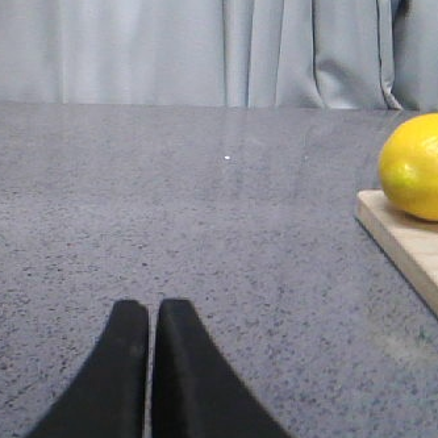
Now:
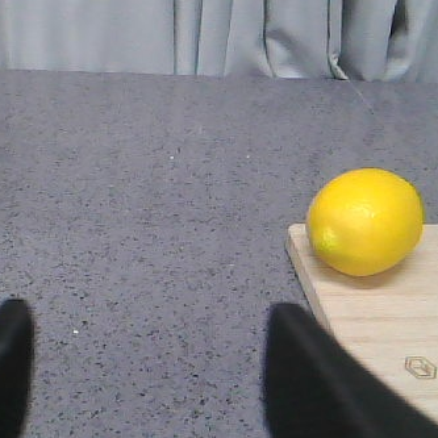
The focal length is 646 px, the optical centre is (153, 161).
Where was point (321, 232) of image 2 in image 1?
[396, 167]
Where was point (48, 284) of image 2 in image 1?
[104, 238]
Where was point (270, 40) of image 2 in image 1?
[320, 72]
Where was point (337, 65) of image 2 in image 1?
[391, 93]
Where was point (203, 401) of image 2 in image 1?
[277, 323]
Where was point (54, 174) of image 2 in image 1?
[109, 166]
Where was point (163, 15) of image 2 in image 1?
[213, 46]
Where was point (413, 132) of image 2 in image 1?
out of view
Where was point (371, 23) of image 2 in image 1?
[423, 48]
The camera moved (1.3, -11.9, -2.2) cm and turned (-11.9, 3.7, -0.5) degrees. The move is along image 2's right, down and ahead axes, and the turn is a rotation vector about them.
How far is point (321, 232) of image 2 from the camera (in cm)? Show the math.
Match in image 1: (396, 167)
Lens distortion: small
Without the rotation = (396, 167) rotated by (11.9, -3.7, 0.5) degrees = (354, 34)
Shift in y = 34 - 232 = -198 px
Pixels from centre = 34 - 161 = -127 px
Depth = (focal length · move down - pixels from centre · move ahead) / shift = (646 · (-11.9) - (-127) · (-2.2)) / (-198) = (-7687.4 - 279.4) / (-198) = -7966.8 / (-198) = 40.2 cm
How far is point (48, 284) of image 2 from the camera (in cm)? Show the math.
Match in image 1: (104, 238)
Lens distortion: small
Without the rotation = (104, 238) rotated by (11.9, -3.7, 0.5) degrees = (62, 103)
Shift in y = 103 - 284 = -181 px
Pixels from centre = 103 - 161 = -58 px
Depth = (focal length · move down - pixels from centre · move ahead) / shift = (646 · (-11.9) - (-58) · (-2.2)) / (-181) = (-7687.4 - 127.6) / (-181) = -7815 / (-181) = 43.2 cm
